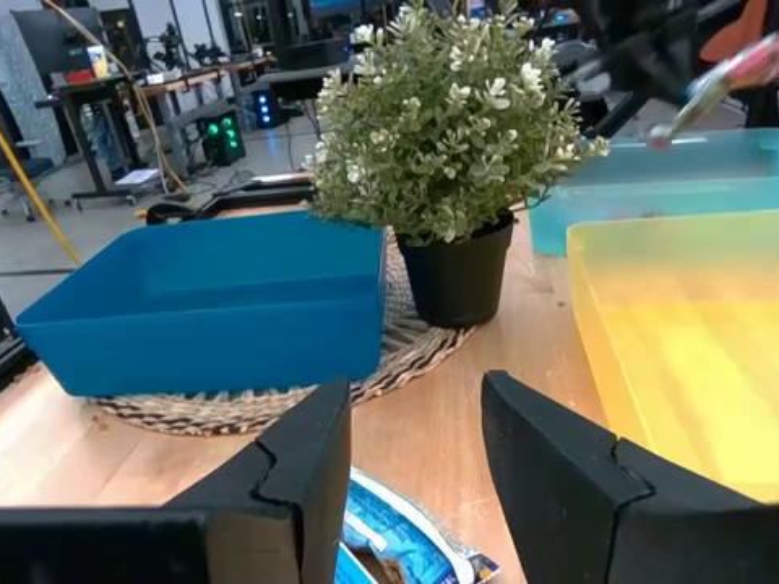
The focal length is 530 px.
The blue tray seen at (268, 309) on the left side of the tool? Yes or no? Yes
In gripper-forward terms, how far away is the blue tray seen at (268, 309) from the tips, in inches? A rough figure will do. Roughly 8 inches
